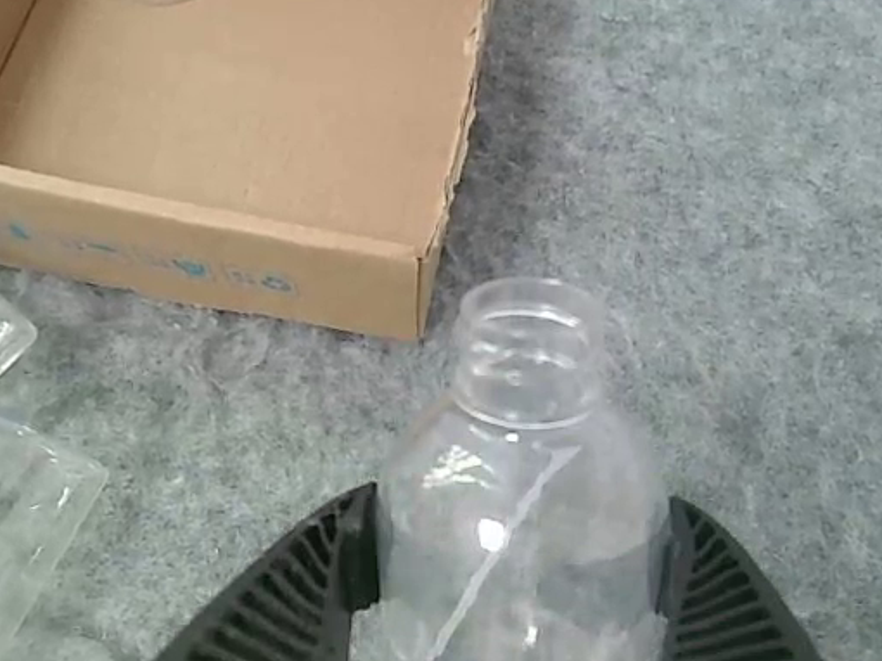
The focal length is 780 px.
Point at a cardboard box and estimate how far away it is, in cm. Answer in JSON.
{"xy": [244, 147], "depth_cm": 25.7}
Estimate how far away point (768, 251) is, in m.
0.258
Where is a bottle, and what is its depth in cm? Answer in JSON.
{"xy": [521, 540], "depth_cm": 12.0}
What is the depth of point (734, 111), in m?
0.277
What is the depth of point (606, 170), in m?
0.265
